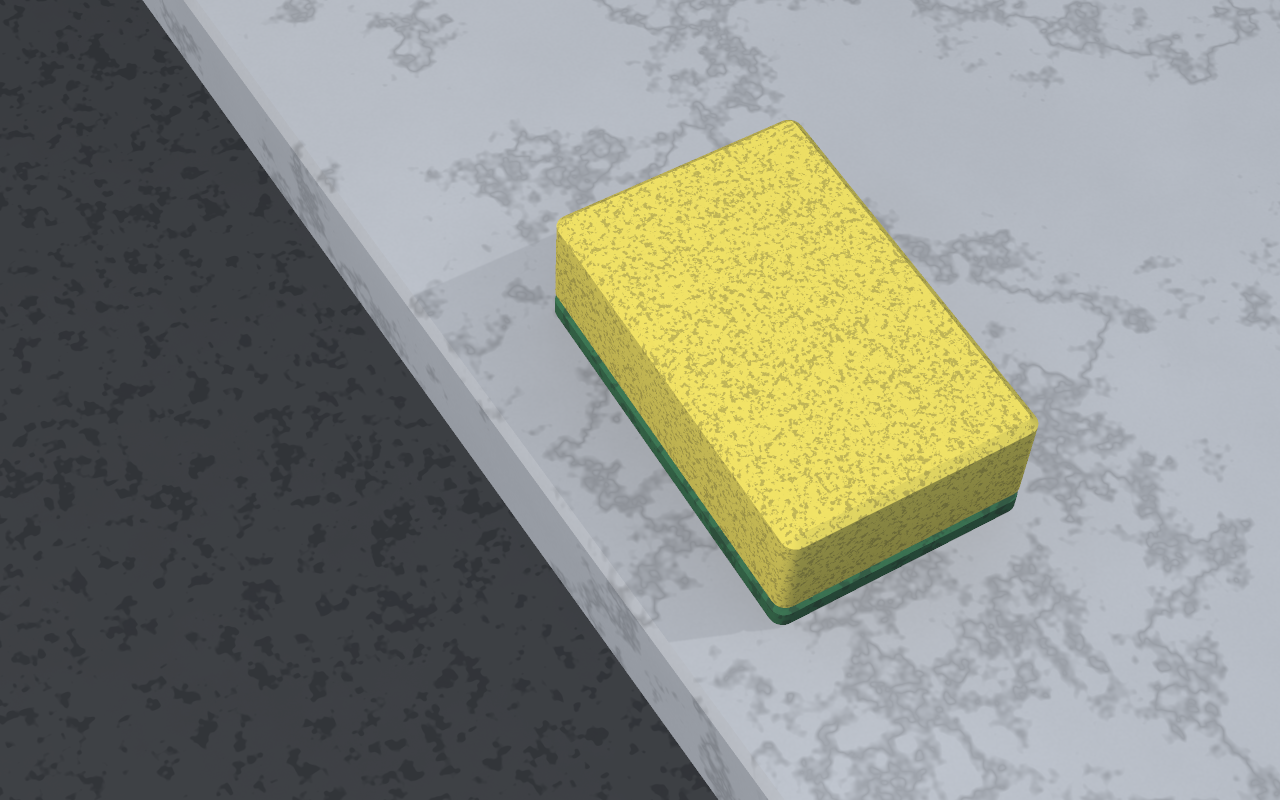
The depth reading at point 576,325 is 55.4 centimetres.
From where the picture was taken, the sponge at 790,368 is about 51.7 centimetres away.
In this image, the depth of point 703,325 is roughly 52.2 centimetres.
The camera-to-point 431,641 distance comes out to 142.8 centimetres.
